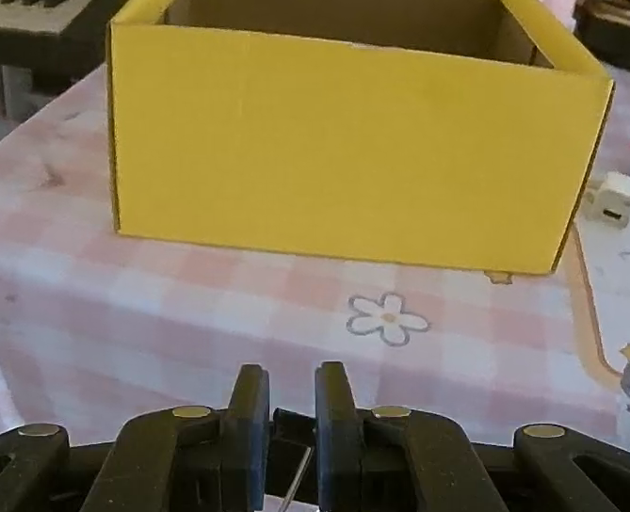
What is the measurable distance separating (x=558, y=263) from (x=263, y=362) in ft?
0.591

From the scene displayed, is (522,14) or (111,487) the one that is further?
(522,14)

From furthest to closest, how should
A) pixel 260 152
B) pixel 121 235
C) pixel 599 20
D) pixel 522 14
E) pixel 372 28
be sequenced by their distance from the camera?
pixel 599 20
pixel 372 28
pixel 522 14
pixel 121 235
pixel 260 152

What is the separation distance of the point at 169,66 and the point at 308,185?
0.288 feet

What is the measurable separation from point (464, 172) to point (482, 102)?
3.8 centimetres

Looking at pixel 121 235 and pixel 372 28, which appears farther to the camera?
pixel 372 28

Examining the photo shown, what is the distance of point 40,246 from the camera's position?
1.134ft

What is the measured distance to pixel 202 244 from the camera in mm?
360

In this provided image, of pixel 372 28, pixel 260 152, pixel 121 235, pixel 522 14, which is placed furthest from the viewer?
pixel 372 28

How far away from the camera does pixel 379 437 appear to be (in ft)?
0.324

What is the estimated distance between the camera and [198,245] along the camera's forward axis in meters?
0.361

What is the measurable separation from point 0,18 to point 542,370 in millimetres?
567

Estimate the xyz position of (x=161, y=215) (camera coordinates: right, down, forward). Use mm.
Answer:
(-77, -20, 349)

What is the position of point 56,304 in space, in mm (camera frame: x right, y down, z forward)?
(-128, 25, 334)

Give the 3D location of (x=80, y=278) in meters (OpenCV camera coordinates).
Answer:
(-0.114, 0.012, 0.330)

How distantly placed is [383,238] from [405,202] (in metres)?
0.024

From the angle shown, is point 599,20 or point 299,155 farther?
point 599,20

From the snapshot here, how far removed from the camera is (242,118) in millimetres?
317

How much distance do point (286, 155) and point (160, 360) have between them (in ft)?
0.382

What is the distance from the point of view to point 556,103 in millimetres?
309

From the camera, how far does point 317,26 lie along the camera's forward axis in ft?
1.620

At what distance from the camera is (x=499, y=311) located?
0.344 m

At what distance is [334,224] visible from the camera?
0.351 metres
